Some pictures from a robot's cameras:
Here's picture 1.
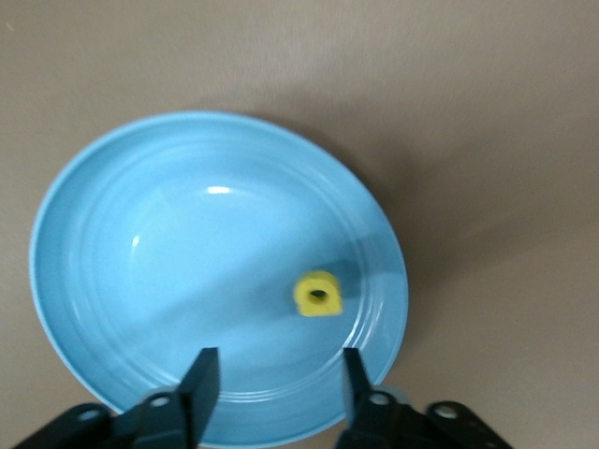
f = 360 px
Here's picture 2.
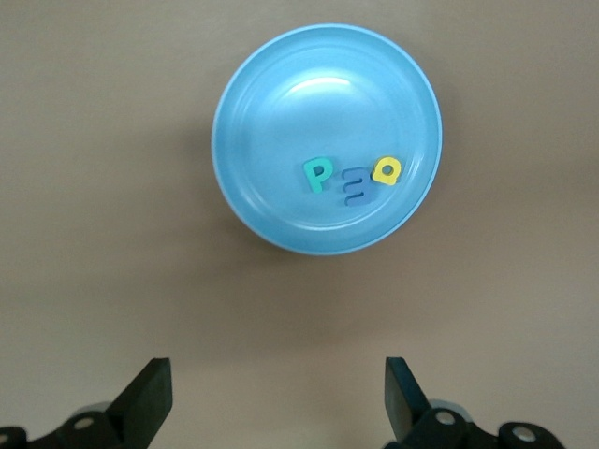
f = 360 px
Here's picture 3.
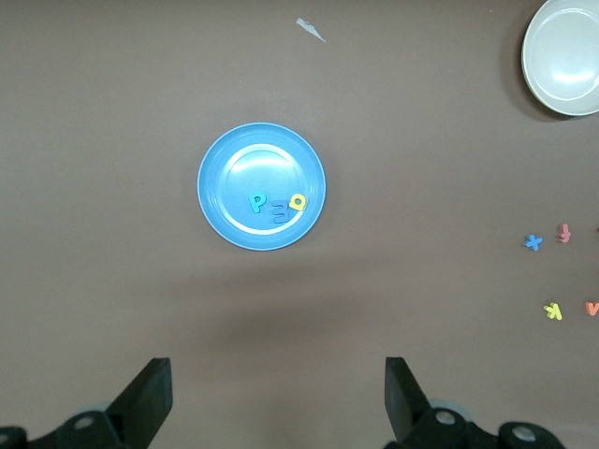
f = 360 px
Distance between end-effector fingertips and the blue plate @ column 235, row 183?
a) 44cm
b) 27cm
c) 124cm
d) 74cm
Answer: a) 44cm
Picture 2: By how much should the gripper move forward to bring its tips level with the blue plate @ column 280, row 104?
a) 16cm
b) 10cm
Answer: a) 16cm
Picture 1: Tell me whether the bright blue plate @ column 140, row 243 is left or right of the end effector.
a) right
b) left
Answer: b) left
